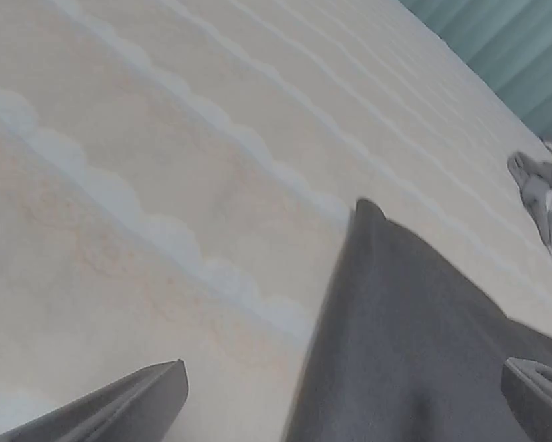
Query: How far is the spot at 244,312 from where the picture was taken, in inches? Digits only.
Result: 5.3
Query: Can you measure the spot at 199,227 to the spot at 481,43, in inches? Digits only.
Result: 63.6
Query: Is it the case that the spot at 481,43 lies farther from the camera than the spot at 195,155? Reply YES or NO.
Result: YES
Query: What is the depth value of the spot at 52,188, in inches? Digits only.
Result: 4.7
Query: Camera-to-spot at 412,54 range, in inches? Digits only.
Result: 21.8
